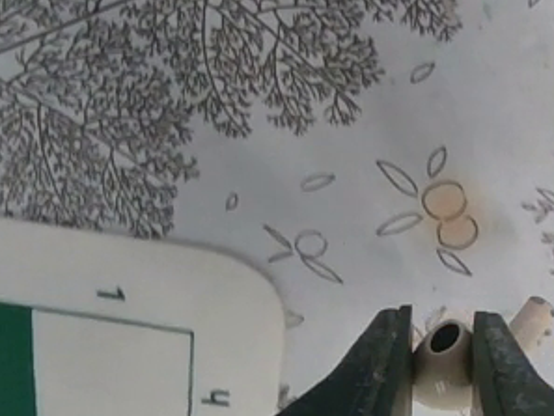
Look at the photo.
Tell me the distance from the camera to point (79, 250).
1) 46.1 centimetres
2) 71.3 centimetres
3) 29.8 centimetres
4) 19.2 centimetres
Answer: 4) 19.2 centimetres
What's the distance to point (291, 245) from the camera position?
1) 8.8 centimetres
2) 18.3 centimetres
3) 2.0 centimetres
4) 4.2 centimetres
Answer: 2) 18.3 centimetres
distance point (332, 232) and point (83, 13)
1) 3.5 centimetres
2) 6.7 centimetres
Answer: 2) 6.7 centimetres
Depth to point (83, 13), please.
1) 17.2 centimetres
2) 33.1 centimetres
Answer: 1) 17.2 centimetres
Now find how far point (79, 250) is from point (181, 77).
1) 1.3 centimetres
2) 0.7 centimetres
3) 2.5 centimetres
4) 4.8 centimetres
Answer: 4) 4.8 centimetres
what is distance of point (181, 77) to the camera
1) 17.3 centimetres
2) 37.1 centimetres
3) 25.3 centimetres
Answer: 1) 17.3 centimetres
How far back from the lens is point (60, 230)?
1) 38.2 centimetres
2) 19.1 centimetres
Answer: 2) 19.1 centimetres
